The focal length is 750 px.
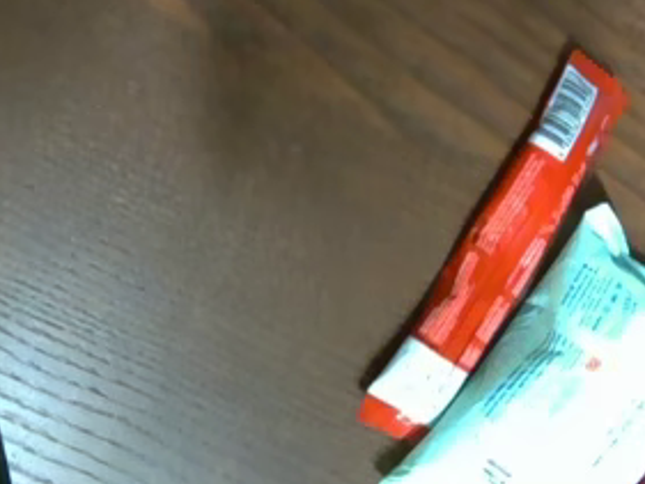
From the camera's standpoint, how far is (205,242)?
25.9 cm

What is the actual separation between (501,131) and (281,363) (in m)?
0.117

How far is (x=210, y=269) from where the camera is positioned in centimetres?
26.0

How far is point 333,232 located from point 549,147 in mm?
83

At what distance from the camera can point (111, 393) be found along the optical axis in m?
0.259

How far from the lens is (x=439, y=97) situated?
269 millimetres

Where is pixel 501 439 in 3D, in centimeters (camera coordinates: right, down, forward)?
(6.2, 6.8, 26.1)

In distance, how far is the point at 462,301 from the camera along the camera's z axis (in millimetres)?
267

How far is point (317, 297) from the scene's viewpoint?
0.880 feet

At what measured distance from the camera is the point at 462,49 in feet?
0.881

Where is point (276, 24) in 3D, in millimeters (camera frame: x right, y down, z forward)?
(-16, -76, 256)

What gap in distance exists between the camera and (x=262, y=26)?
0.838ft

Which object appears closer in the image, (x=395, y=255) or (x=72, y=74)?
(x=72, y=74)

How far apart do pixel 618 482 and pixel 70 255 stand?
211 millimetres

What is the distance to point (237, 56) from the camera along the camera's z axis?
0.255 metres

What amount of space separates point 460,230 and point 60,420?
0.155 m

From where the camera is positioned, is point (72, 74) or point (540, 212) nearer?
point (72, 74)

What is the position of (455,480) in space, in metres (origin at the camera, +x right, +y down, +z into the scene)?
(0.046, 0.082, 0.263)

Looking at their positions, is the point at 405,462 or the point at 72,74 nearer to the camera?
the point at 72,74

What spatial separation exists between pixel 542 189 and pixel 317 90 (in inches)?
3.47

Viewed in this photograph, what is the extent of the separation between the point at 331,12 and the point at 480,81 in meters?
0.060
